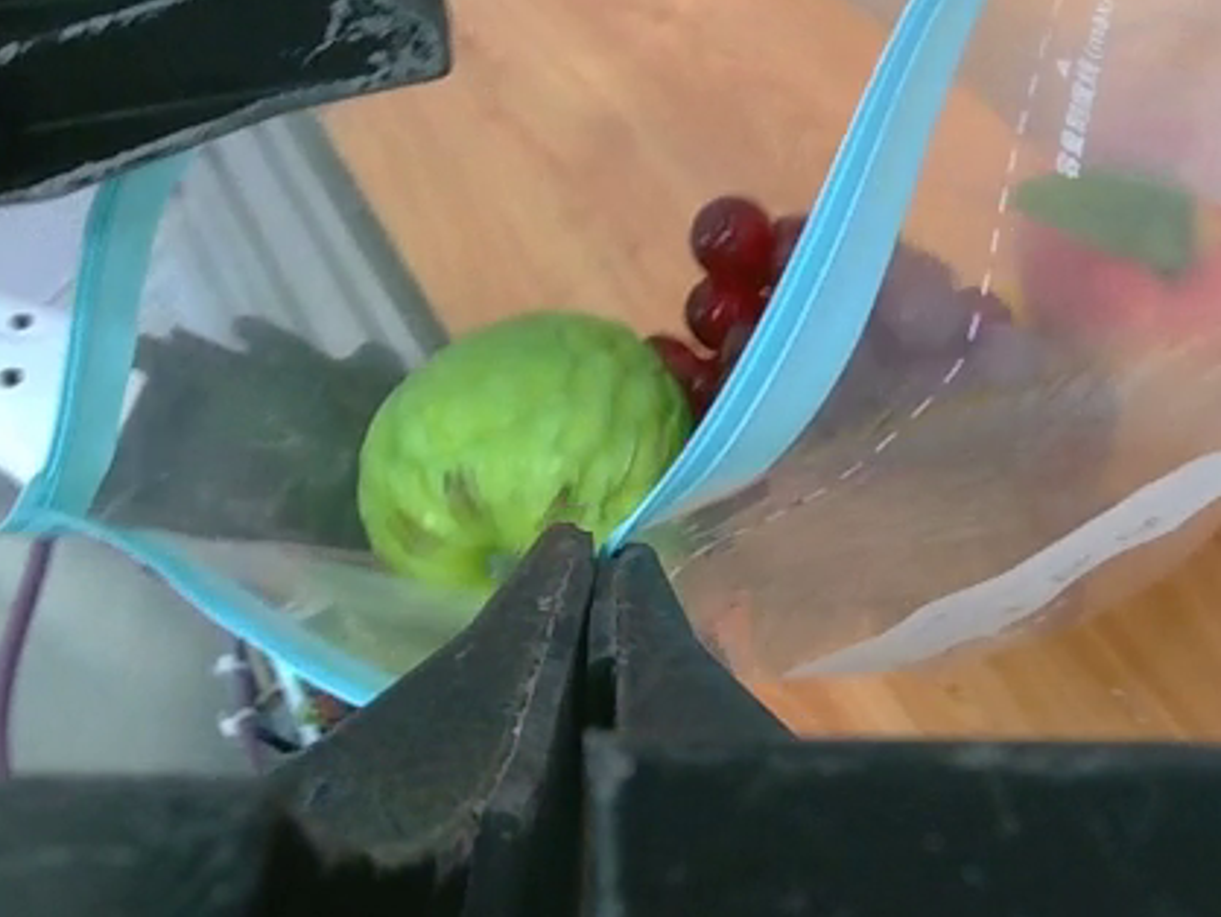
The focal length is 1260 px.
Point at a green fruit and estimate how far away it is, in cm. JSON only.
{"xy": [527, 436], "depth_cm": 24.2}
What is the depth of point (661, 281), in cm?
50.2
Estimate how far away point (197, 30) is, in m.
0.190
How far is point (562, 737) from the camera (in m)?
0.088
